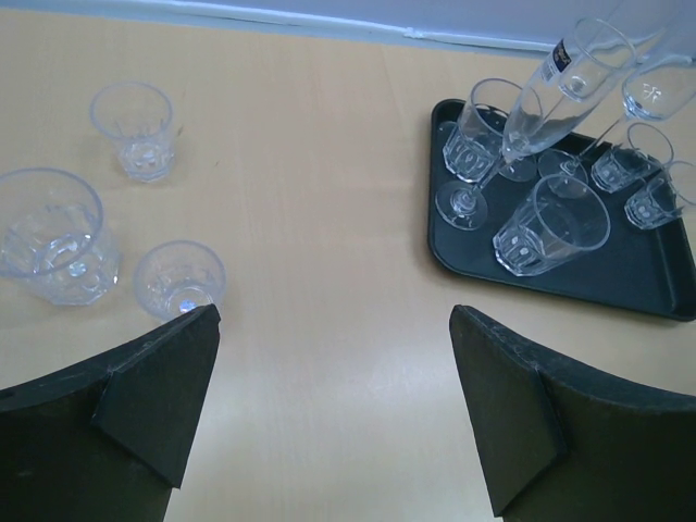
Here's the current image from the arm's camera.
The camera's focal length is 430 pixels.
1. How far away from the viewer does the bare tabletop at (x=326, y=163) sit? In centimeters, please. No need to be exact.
about 46cm
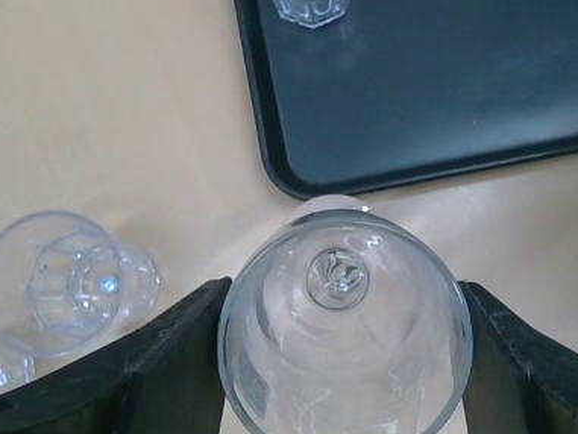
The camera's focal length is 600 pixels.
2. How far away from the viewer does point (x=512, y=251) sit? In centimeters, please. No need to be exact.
about 41cm
